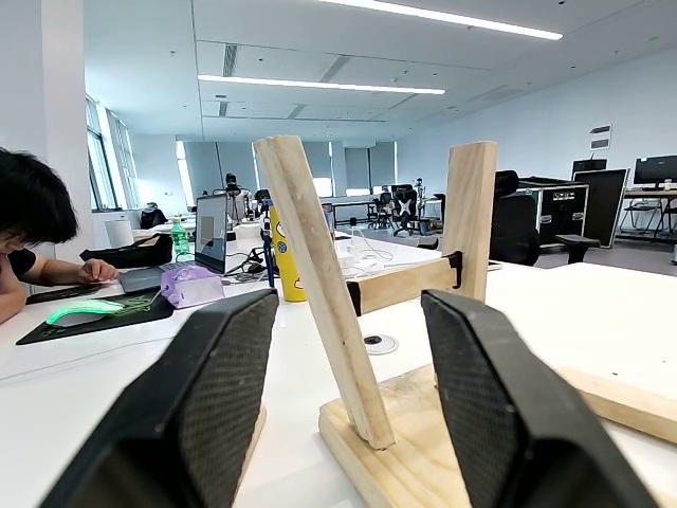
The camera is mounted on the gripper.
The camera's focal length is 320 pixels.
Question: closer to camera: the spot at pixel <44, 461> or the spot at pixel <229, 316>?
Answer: spot at pixel <229, 316>

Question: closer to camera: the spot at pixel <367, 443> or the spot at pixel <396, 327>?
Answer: spot at pixel <367, 443>

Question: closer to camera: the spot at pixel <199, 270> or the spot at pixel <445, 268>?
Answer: spot at pixel <445, 268>

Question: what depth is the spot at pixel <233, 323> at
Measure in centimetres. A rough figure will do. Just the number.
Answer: 7

